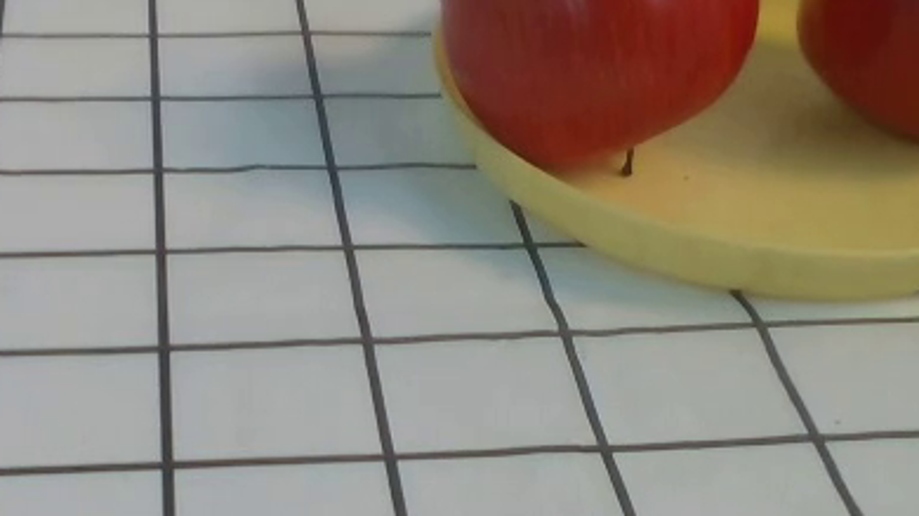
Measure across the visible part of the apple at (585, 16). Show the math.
Actual size ≈ 7.9 cm
Edges: (441, 16), (757, 16)
Size in pixels = 757 - 441 = 316 px
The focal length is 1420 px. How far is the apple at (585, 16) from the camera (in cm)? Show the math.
Depth = focal length × actual size / size in pixels = 1420 × 7.9 / 316 = 35.5 cm
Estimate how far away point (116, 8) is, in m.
0.46
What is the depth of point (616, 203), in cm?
38.1
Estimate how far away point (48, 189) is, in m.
0.38
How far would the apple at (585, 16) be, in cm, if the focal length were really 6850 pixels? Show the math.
Depth = focal length × actual size / size in pixels = 6850 × 7.9 / 316 = 171.2 cm
